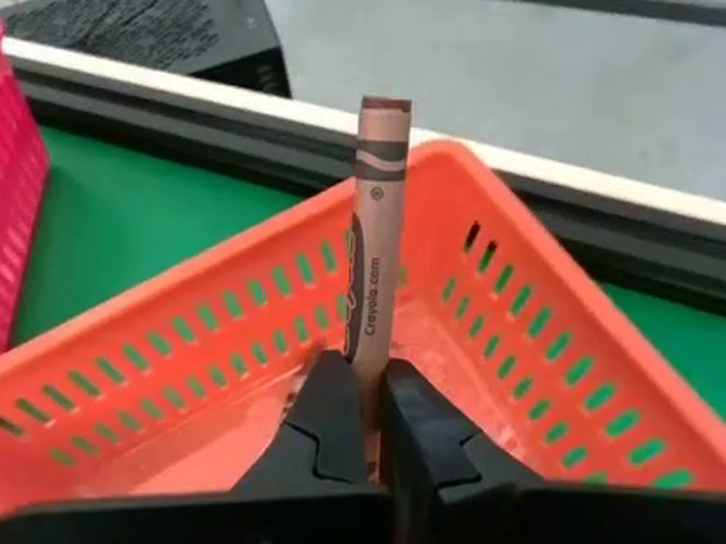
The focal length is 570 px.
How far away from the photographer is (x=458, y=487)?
0.064m

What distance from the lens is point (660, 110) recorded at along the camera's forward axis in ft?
4.138

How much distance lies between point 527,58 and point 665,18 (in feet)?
1.091

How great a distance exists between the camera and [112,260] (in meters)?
0.196

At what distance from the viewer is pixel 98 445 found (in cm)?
15.0

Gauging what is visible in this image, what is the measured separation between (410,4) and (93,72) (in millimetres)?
1441

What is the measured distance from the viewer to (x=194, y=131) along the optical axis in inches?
8.02

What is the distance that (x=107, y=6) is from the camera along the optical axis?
2.278 ft

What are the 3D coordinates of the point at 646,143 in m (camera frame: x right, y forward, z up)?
(0.576, 1.222, 0.262)

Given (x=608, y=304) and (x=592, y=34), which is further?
(x=592, y=34)

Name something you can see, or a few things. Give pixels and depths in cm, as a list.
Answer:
- orange basket (587,408): 13.1 cm
- brown crayon (372,236): 9.6 cm

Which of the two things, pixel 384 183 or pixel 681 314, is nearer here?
pixel 384 183

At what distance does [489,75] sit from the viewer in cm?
135.0

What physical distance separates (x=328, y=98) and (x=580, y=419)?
1308mm

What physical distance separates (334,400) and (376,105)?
4.7 cm

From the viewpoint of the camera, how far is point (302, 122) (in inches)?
7.93

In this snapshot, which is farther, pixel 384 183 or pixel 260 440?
pixel 260 440

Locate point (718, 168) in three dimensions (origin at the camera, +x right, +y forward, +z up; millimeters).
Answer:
(690, 1178, 202)
